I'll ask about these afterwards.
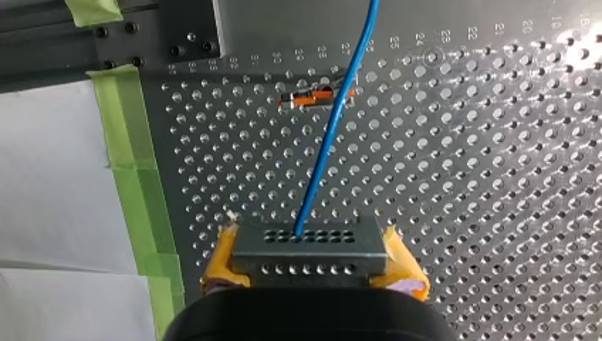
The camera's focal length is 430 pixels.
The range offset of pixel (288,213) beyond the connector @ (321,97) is 19.7 cm.
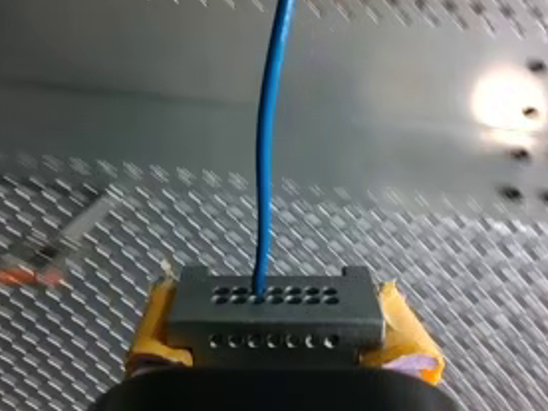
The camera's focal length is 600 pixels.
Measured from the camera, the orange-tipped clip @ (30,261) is 31.9 cm away.
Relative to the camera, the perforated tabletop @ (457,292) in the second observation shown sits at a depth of 47.4 cm.
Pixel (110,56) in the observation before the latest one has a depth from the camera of 40.1 cm.
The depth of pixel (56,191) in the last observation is 45.6 cm.
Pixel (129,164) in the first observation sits 43.0 cm from the camera.
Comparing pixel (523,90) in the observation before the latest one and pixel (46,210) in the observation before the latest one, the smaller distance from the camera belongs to pixel (523,90) in the observation before the latest one.
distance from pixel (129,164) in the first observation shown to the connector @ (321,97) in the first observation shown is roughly 28.4 cm
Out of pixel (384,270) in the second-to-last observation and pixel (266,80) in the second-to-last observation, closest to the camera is pixel (384,270) in the second-to-last observation.
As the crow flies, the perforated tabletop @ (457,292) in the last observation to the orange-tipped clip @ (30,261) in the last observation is 31.9 cm.
